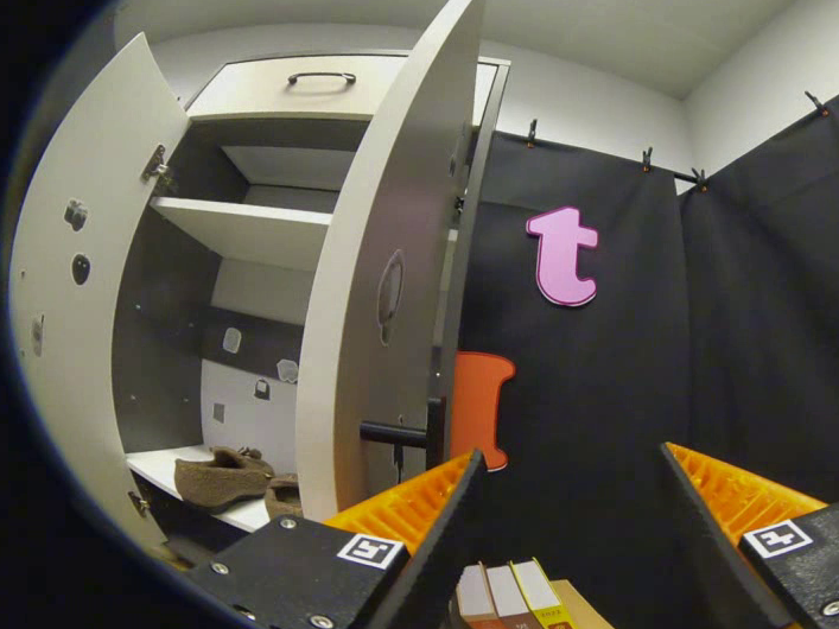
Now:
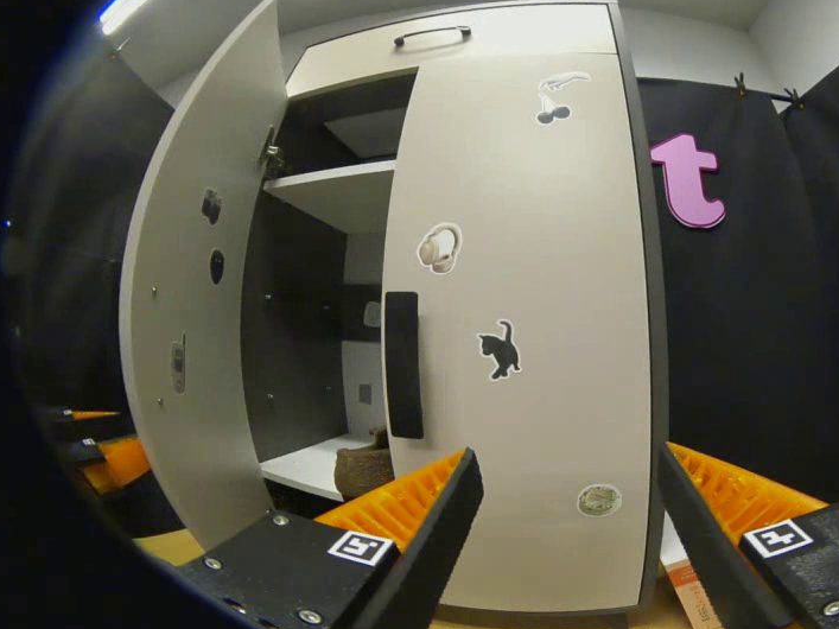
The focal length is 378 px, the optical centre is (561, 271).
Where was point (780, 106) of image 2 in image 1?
[682, 186]
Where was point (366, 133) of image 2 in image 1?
[258, 162]
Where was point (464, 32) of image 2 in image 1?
[349, 80]
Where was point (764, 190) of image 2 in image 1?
[642, 273]
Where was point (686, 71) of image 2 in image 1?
[598, 140]
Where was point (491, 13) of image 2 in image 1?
[383, 62]
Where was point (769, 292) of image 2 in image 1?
[626, 376]
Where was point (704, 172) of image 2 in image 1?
[581, 249]
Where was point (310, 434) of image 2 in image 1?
[167, 439]
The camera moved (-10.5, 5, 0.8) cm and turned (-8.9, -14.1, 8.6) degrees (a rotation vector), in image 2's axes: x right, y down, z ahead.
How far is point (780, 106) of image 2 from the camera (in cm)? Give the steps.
Same point in image 1: (682, 186)
Lens distortion: too large to triangulate
Estimated depth ~ 96.6 cm
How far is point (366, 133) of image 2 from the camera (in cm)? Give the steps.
Same point in image 1: (258, 162)
Lens distortion: too large to triangulate
Estimated depth ~ 56.7 cm
